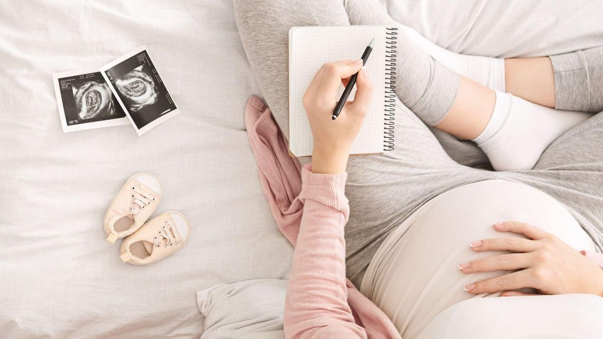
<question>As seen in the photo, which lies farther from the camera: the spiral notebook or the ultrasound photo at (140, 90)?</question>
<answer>The ultrasound photo</answer>
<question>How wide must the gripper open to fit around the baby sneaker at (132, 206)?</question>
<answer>0.061m</answer>
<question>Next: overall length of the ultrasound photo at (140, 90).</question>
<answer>0.121m</answer>
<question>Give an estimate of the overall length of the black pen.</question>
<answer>0.111m</answer>
